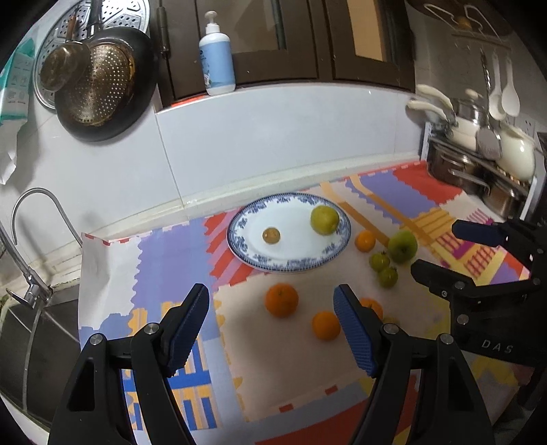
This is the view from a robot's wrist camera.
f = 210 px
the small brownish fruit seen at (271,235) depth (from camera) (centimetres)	34.4
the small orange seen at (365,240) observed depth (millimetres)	304
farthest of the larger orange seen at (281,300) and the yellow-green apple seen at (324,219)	yellow-green apple
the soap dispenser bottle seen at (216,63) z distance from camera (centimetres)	28.3
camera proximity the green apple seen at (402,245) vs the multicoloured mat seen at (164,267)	green apple
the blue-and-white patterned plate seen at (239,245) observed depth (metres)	0.348
